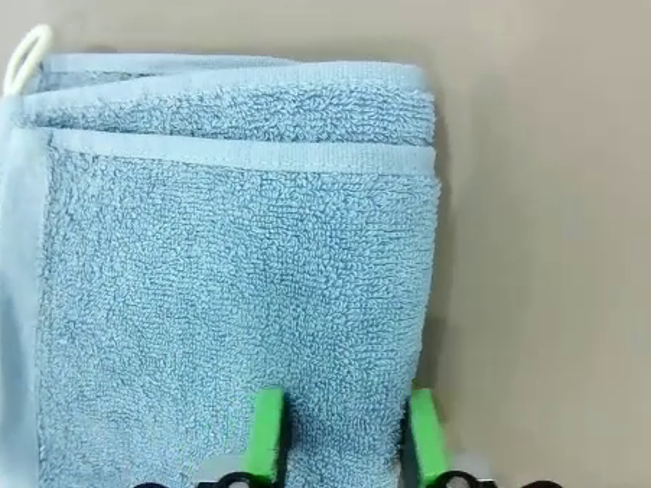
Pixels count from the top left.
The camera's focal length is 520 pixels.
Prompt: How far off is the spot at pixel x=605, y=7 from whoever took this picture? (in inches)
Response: 4.9

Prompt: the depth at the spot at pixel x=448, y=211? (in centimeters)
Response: 14.7

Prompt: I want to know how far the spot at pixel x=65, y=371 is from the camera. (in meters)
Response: 0.163

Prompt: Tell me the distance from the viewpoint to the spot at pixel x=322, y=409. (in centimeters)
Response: 13.8

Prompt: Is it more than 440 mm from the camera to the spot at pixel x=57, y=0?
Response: No

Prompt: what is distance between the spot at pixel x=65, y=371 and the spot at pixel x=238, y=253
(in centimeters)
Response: 8.1

